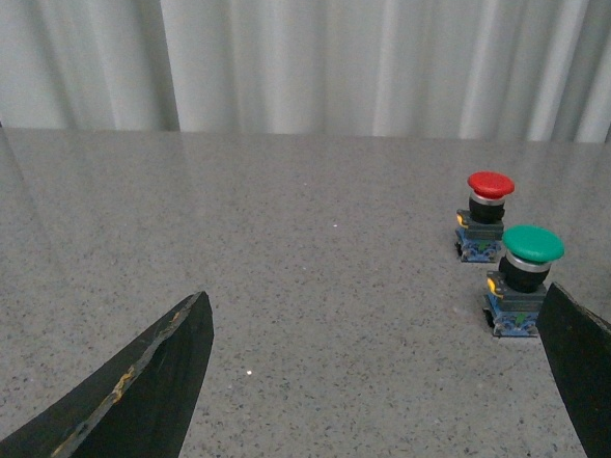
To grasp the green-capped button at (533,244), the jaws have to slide right.
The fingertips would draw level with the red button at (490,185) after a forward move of 230 millimetres.
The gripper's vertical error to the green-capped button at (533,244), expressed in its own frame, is 80 millimetres down.
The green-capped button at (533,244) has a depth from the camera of 265 millimetres.
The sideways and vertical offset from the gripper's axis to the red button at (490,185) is 122 millimetres right and 80 millimetres down.
